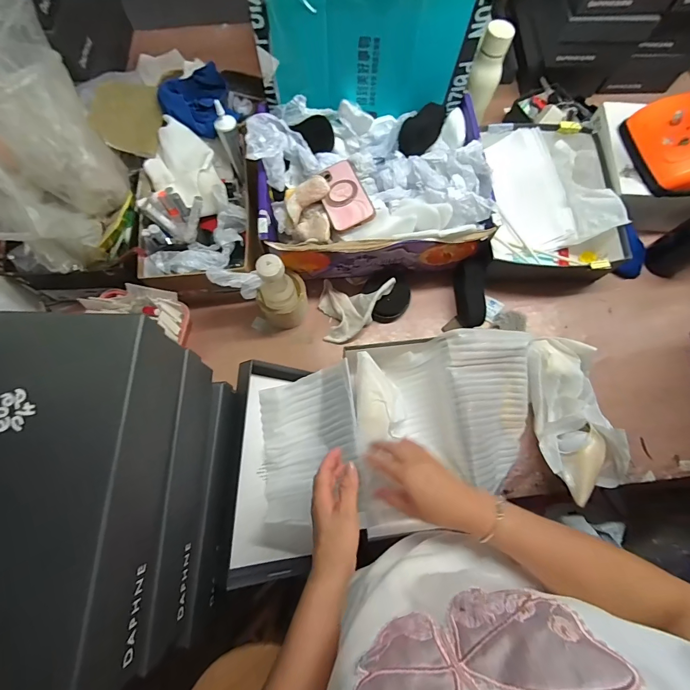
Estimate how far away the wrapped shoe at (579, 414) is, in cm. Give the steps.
Edges: (532, 339), (587, 501)
Actual size across the view ≈ 28.8 cm
Apparent size = √((587 − 532)² + (501 − 339)²) = 171 px
Focal length ≈ 370 px
Distance from the camera = focal length × actual size / apparent size = 370 × 28.8 / 171 = 62.3 cm
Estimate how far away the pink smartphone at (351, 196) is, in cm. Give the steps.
Edges: (329, 167), (357, 226)
Actual size across the view ≈ 11.4 cm
Apparent size = √((357 − 329)² + (226 − 167)²) = 65 px
Distance from the camera = focal length × actual size / apparent size = 370 × 11.4 / 65 = 64.9 cm
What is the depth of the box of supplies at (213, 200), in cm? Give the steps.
Edges: (178, 121), (178, 292)
Actual size across the view ≈ 31.6 cm
Apparent size = 292 − 121 = 171 px
Distance from the camera = focal length × actual size / apparent size = 370 × 31.6 / 171 = 68.4 cm
